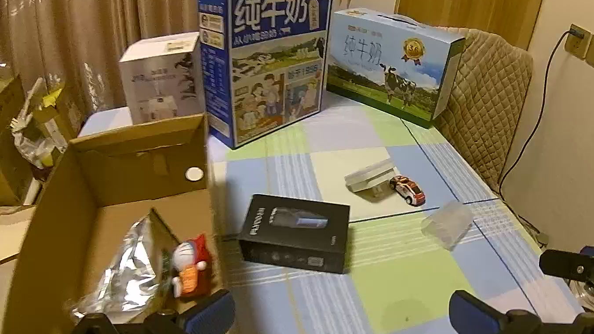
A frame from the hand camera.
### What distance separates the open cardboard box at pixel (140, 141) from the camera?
The depth is 37.5 cm.

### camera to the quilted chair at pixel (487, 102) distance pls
The camera is 89.2 cm from the quilted chair at pixel (487, 102).

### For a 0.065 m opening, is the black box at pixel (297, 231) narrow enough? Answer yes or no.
no

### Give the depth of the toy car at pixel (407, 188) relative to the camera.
That's 50.6 cm.

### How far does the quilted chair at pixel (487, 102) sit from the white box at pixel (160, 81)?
Somewhere around 87.1 cm.

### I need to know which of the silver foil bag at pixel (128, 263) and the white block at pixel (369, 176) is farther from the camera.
The white block, by depth.

